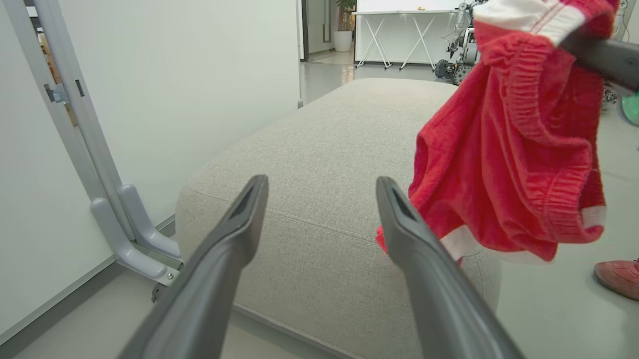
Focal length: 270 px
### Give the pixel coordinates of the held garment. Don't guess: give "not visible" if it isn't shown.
(513, 145)

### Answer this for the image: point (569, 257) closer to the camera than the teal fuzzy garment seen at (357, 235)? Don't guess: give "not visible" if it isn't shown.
not visible

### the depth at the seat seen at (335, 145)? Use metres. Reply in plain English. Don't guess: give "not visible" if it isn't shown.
The depth is 0.530 metres.

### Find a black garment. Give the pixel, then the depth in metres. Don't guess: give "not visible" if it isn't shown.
not visible

